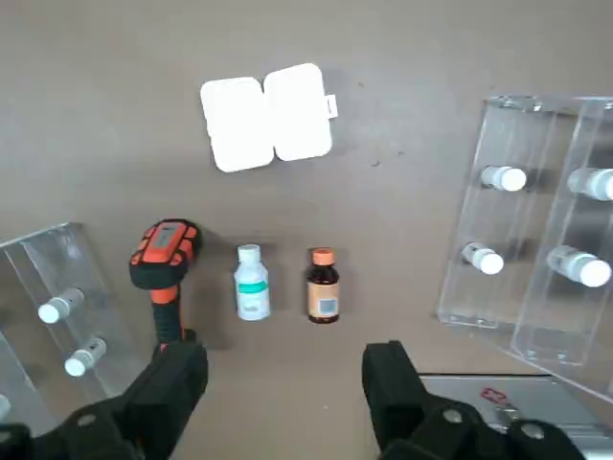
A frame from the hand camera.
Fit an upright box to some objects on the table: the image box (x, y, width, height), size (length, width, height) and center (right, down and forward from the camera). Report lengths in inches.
1. orange black barcode scanner: [129, 218, 73, 133], [5.8, 2.4, 4.1], [-6.8, 2.6, 19.1] in
2. white plastic bottle: [235, 244, 35, 77], [4.0, 1.7, 1.7], [-2.9, 2.7, 20.3] in
3. brown glass bottle: [306, 248, 34, 76], [3.9, 1.7, 1.7], [0.9, 2.9, 20.3] in

